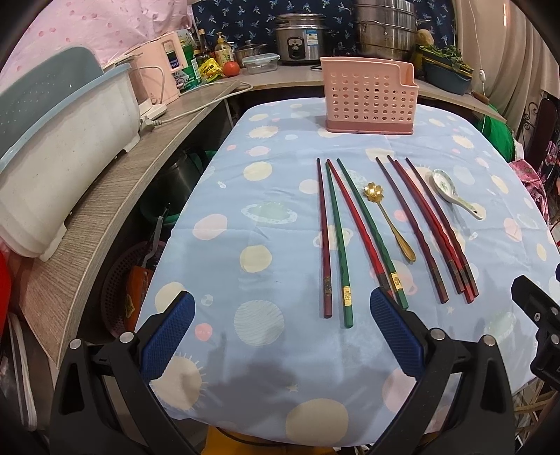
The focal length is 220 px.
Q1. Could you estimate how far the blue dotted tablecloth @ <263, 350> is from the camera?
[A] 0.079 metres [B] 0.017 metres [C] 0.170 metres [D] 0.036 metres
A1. [C] 0.170 metres

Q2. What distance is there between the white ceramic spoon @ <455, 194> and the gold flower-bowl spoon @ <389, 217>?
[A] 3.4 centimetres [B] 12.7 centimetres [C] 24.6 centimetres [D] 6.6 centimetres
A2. [B] 12.7 centimetres

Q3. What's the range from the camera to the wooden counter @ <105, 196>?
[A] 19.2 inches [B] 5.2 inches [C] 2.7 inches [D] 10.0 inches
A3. [D] 10.0 inches

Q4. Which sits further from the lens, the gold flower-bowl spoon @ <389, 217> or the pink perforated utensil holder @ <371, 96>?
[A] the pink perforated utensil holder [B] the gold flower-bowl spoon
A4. [A] the pink perforated utensil holder

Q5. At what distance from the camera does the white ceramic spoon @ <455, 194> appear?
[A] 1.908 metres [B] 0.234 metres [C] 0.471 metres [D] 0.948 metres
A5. [B] 0.234 metres

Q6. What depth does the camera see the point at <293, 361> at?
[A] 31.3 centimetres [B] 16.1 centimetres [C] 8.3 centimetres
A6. [B] 16.1 centimetres

